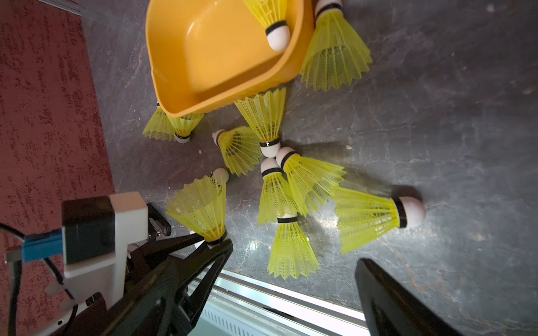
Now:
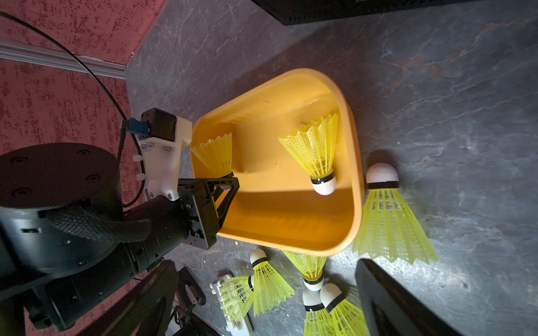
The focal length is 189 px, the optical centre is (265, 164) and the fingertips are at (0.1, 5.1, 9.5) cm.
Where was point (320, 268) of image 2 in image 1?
[275, 123]
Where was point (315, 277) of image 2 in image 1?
[270, 137]
